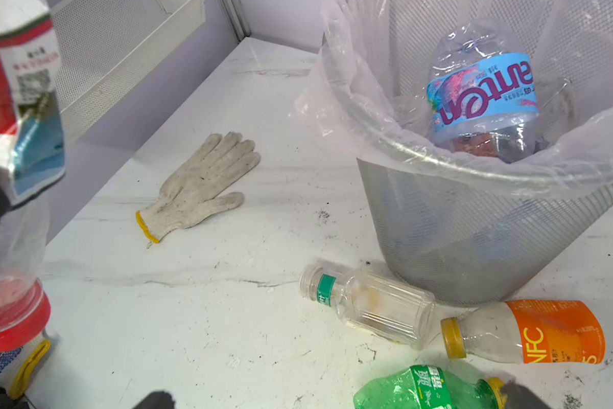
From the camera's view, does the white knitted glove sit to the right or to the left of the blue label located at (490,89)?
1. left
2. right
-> 1. left
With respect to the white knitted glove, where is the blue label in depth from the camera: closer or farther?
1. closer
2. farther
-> 1. closer
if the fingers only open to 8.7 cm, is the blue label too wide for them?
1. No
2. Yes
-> 1. No
